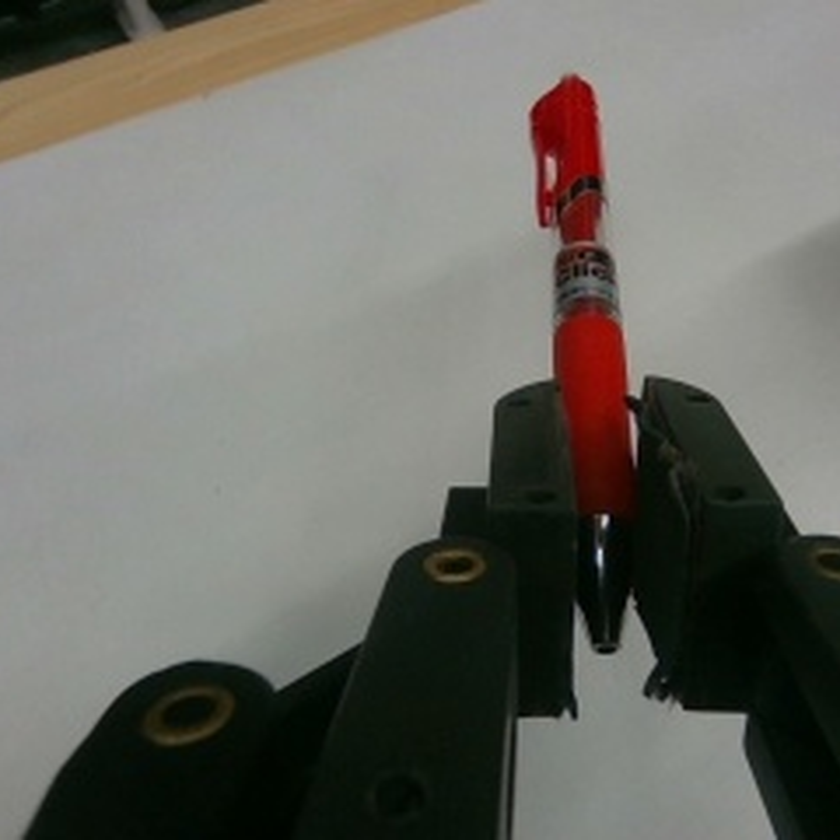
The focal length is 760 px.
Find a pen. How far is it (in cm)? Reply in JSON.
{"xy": [607, 425], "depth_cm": 10.8}
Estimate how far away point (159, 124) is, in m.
0.300
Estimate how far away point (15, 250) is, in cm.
25.9
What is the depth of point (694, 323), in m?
0.242
